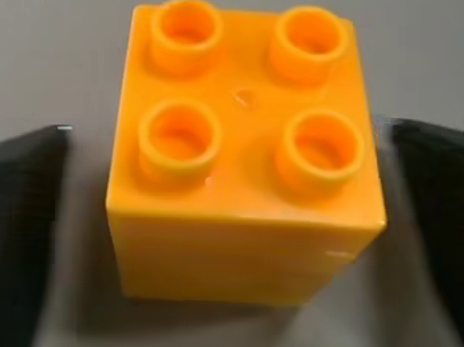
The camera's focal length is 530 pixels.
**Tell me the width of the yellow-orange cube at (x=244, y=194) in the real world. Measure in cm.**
about 3.5 cm

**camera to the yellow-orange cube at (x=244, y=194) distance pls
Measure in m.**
about 0.066 m

